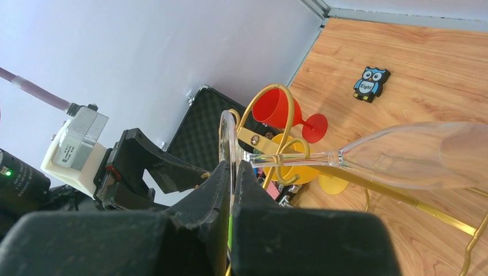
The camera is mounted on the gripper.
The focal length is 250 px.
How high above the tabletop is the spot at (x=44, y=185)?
469 mm
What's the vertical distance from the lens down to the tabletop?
459 mm
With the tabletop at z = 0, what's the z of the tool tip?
379 mm
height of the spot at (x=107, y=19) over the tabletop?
483 mm
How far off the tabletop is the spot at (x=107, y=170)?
424 mm
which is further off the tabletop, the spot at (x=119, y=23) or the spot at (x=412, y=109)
the spot at (x=119, y=23)
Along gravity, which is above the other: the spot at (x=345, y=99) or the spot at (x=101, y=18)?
the spot at (x=101, y=18)
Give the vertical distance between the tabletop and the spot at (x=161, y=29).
371 mm
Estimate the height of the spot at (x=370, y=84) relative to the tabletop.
19 mm
